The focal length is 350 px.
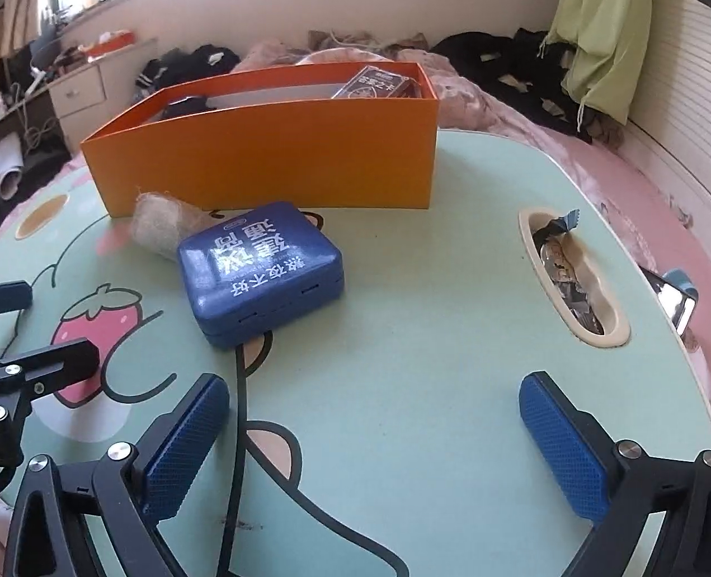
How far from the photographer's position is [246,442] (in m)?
0.107

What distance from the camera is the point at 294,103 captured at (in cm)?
16.0

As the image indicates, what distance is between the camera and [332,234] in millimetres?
191

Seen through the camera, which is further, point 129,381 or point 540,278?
point 540,278

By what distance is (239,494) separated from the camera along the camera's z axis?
9.4 centimetres

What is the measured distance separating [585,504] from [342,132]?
18.9 centimetres

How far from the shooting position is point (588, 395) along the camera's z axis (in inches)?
4.67

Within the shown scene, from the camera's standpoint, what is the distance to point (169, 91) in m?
0.253

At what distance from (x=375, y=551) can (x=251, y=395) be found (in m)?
0.071

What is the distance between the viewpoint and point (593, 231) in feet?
0.641

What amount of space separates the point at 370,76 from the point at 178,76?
3.800ft

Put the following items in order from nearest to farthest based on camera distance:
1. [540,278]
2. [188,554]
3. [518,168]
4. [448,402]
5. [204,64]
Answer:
[188,554], [448,402], [540,278], [518,168], [204,64]

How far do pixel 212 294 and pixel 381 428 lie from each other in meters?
0.080

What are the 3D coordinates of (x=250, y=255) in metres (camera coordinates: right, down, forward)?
(-0.044, -0.014, 0.142)

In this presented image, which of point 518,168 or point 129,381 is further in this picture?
point 518,168

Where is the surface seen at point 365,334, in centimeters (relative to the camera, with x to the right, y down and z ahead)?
(0.4, 1.9, 14.3)

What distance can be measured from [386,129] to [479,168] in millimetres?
114

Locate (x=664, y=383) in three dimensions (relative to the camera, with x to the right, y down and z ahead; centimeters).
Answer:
(15.4, 4.9, 11.6)

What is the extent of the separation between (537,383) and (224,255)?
0.433 feet

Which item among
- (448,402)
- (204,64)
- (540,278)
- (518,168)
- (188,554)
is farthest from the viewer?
(204,64)

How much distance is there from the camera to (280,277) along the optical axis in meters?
0.133

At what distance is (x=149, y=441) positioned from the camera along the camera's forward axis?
0.068 meters

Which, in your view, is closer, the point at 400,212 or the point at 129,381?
the point at 129,381
